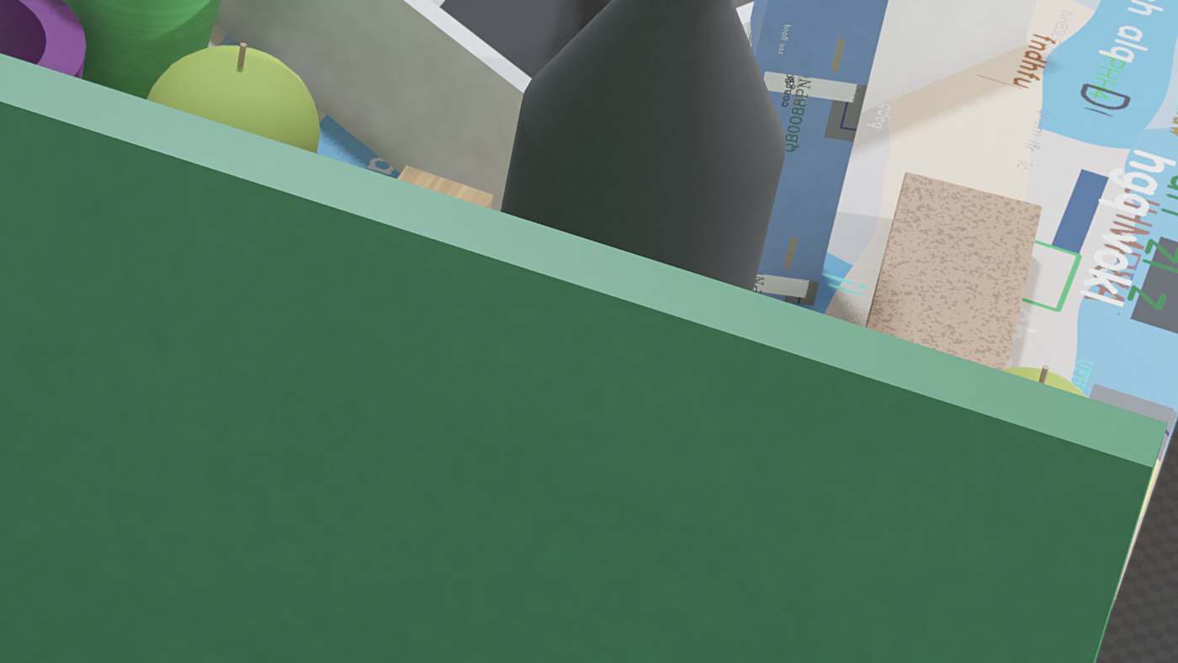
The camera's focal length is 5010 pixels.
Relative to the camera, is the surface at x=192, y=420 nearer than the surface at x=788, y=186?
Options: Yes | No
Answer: Yes
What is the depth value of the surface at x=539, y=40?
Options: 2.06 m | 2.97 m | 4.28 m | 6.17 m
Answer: 2.06 m
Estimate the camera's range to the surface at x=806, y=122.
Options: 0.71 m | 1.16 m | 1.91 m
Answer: 1.91 m
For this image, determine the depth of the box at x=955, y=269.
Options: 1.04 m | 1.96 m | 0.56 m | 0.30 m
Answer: 1.96 m
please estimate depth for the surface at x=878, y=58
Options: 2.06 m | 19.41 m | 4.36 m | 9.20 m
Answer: 2.06 m
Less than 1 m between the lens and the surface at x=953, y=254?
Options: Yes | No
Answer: No
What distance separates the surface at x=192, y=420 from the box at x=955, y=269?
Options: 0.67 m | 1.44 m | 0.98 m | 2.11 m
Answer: 0.67 m
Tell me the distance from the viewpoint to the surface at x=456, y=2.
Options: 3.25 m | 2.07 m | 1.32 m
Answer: 2.07 m
